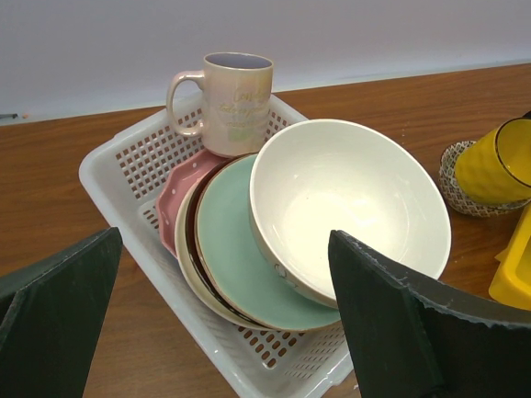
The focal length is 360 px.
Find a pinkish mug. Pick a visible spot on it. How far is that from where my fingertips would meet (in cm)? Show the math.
Where the fingertips would meet: at (223, 239), depth ≈ 14.8 cm
Pinkish mug: at (233, 81), depth ≈ 40.5 cm
Forward = object depth - fingertip depth = 40.5 - 14.8 = 25.7 cm
Right of the fingertips ≈ -0.2 cm
Down from the fingertips ≈ -13.6 cm
Total distance = √(forward² + right² + down²) = √(25.7² + (-0.2)² + (-13.6)²) = 29.1 cm
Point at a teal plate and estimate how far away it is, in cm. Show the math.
Location: (246, 280)
Edges: (212, 179), (293, 330)
Apparent size = √((293 - 212)² + (330 - 179)²) = 171 px
True size ≈ 16.7 cm
Depth = focal length × true size / apparent size = 360 × 16.7 / 171 = 35.2 cm
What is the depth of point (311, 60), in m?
0.656
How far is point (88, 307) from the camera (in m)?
0.117
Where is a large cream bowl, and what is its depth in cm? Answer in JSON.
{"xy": [327, 175], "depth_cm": 37.9}
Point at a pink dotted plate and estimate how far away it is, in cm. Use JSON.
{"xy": [186, 173], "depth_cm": 47.0}
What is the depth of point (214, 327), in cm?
33.5
